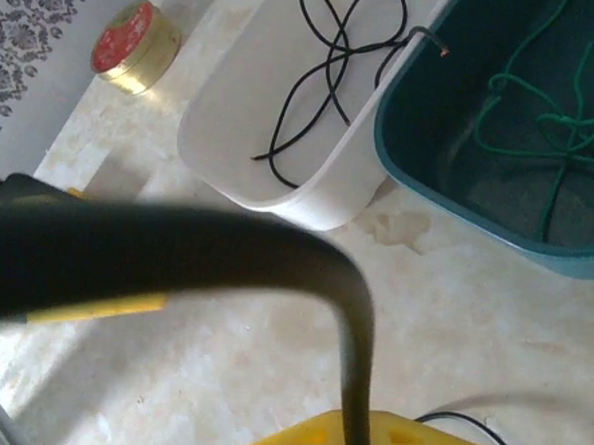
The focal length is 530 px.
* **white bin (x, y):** (242, 156)
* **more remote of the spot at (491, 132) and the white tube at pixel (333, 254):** not in the image
